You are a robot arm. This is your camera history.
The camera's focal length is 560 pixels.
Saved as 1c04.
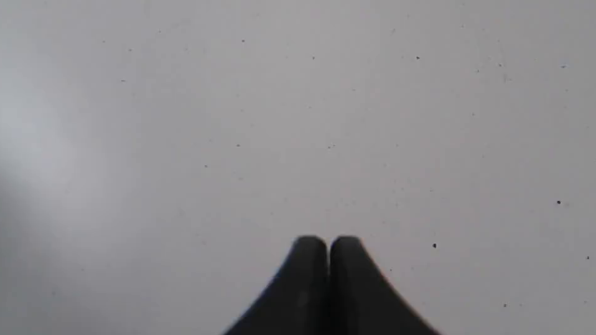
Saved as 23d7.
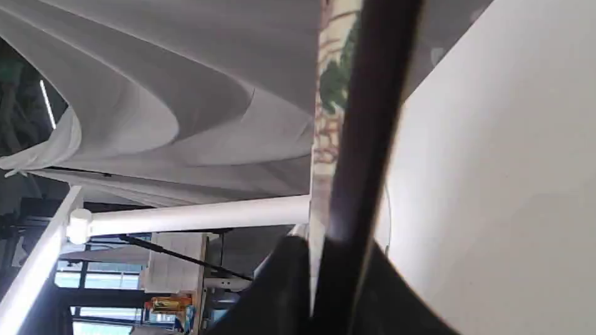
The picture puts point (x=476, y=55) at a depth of 45.2 cm.
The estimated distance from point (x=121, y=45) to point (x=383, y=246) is 154.5 cm.
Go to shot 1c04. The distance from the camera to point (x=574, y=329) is 26.4 cm.
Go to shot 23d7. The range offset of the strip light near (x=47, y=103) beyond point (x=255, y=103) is 361.2 cm.
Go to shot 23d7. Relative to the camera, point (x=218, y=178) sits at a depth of 267.2 cm.
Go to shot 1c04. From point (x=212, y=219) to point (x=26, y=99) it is 13.4 cm.
